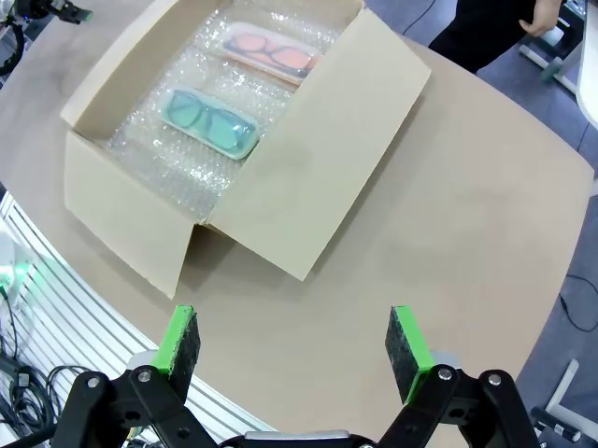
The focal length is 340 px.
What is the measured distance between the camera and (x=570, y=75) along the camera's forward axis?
4.234 ft

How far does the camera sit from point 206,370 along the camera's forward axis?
1.364ft

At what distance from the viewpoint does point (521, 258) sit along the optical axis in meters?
0.406

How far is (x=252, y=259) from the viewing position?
0.434m

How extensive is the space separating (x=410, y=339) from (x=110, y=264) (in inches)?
18.49

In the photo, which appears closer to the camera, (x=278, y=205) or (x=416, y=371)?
(x=416, y=371)

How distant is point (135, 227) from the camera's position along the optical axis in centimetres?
37.5

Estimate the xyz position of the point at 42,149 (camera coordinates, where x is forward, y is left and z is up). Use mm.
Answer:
(501, 492, 154)

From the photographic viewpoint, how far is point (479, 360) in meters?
0.389

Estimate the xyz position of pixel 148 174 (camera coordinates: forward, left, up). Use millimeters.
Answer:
(442, 215, 80)

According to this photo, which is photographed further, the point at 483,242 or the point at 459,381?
the point at 483,242

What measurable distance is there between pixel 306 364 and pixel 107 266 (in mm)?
323

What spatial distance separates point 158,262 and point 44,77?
563mm

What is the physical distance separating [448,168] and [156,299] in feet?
1.462

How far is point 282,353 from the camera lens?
0.412 meters

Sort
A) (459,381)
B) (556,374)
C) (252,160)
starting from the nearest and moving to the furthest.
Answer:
(459,381) → (252,160) → (556,374)

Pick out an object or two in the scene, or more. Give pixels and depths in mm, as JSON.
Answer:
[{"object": "pink case", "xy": [271, 49], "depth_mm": 446}, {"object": "open cardboard box", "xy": [121, 215], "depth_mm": 379}]

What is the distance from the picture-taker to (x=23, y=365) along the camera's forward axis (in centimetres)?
57.1
